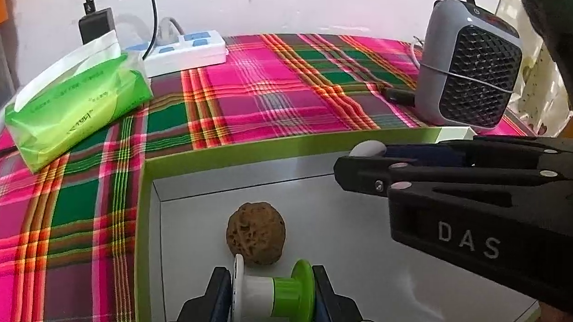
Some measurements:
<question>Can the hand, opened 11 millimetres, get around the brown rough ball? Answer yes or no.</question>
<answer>no</answer>
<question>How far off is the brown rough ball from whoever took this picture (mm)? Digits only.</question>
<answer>126</answer>
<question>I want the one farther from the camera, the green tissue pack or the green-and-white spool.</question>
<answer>green tissue pack</answer>
